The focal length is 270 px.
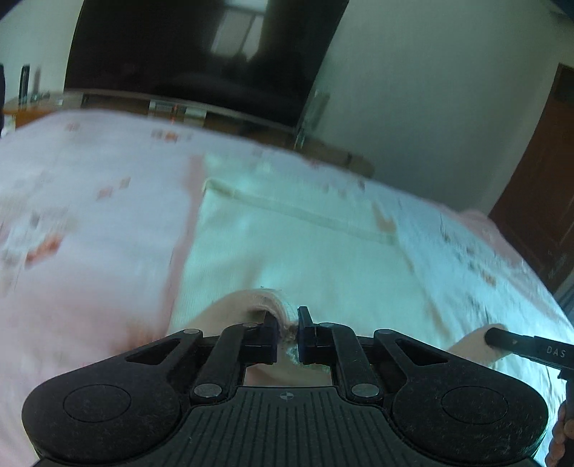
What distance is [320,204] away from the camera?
1.710 ft

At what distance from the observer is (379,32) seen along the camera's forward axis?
3.378ft

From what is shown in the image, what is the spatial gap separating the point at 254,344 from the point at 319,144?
1.396 meters

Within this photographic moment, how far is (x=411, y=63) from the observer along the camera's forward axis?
3.728ft

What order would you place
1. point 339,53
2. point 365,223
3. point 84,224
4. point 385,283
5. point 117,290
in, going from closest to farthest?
point 117,290
point 84,224
point 385,283
point 365,223
point 339,53

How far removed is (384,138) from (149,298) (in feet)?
5.029

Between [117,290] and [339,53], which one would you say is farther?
[339,53]

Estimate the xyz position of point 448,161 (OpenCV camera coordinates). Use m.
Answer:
(1.092, -0.585, 1.507)

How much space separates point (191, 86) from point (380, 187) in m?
0.874

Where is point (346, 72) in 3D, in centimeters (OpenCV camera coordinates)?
(31.0, -92.3, 116.7)

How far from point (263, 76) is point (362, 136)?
0.690 metres

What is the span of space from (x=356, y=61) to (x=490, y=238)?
109.2cm

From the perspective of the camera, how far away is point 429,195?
5.413ft

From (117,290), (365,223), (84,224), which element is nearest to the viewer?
(117,290)

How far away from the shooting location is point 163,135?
0.540 meters

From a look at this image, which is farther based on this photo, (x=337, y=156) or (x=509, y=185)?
(x=509, y=185)

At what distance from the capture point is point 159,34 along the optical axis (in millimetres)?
753

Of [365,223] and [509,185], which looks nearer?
[365,223]

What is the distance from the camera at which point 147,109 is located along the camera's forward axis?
958 millimetres

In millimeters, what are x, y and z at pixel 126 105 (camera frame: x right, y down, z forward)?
(-735, -648, 926)

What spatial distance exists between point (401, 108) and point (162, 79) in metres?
1.271

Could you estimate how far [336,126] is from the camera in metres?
1.339

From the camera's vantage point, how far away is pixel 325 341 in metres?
0.098
